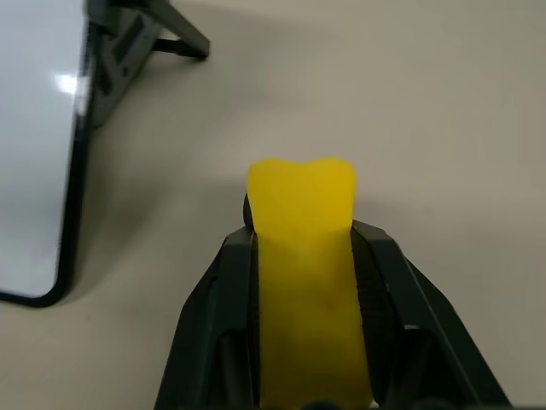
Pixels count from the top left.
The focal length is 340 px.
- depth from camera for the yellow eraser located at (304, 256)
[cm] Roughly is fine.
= 9
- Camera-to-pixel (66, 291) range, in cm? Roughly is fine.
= 14
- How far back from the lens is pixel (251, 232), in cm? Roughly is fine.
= 9
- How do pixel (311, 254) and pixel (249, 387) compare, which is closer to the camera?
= pixel (249, 387)
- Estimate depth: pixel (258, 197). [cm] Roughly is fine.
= 9
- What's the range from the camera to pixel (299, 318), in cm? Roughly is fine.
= 8
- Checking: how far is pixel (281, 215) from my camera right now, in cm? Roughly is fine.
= 9
